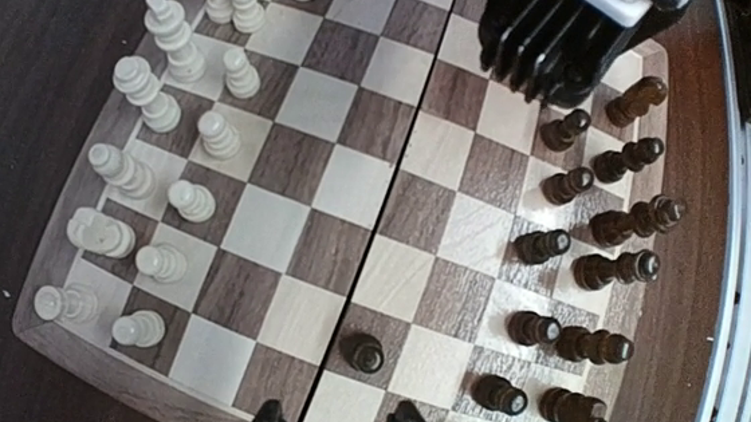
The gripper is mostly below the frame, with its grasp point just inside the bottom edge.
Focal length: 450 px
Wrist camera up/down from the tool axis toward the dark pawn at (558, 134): up
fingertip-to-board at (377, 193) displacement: right 1.7 centimetres; up 0.4 centimetres; forward 11.3 centimetres
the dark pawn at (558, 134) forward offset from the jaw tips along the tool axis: 12.6 centimetres
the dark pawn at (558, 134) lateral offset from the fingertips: right 10.4 centimetres
